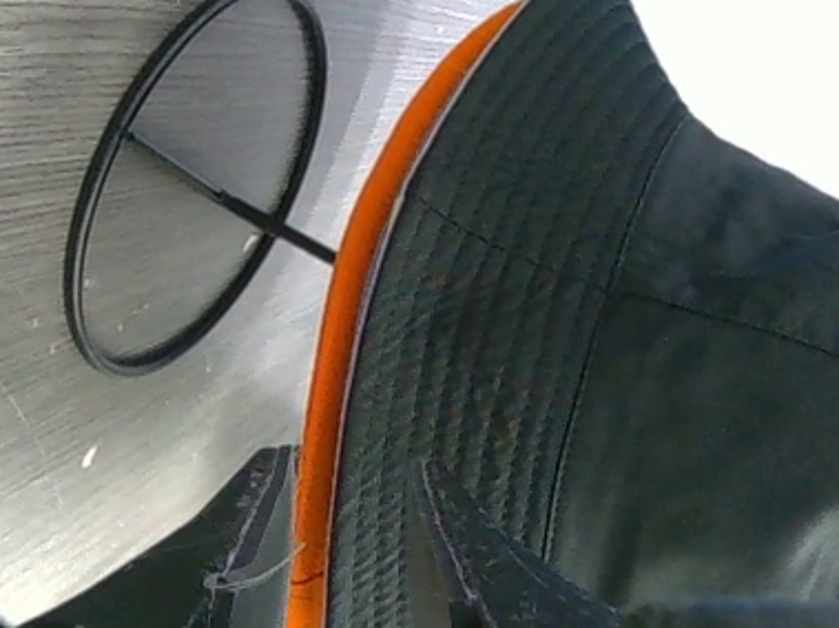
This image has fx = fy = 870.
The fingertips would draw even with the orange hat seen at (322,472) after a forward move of 3 cm.
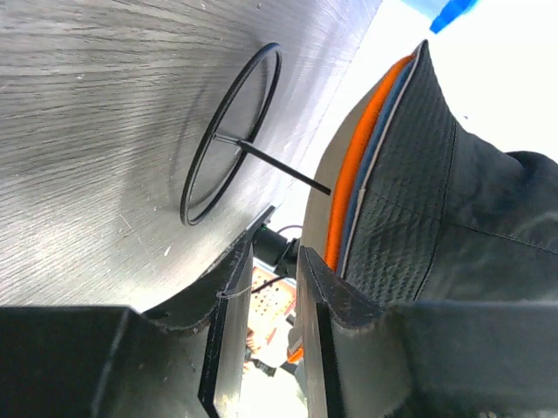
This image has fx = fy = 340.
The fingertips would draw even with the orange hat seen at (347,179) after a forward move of 5 cm.
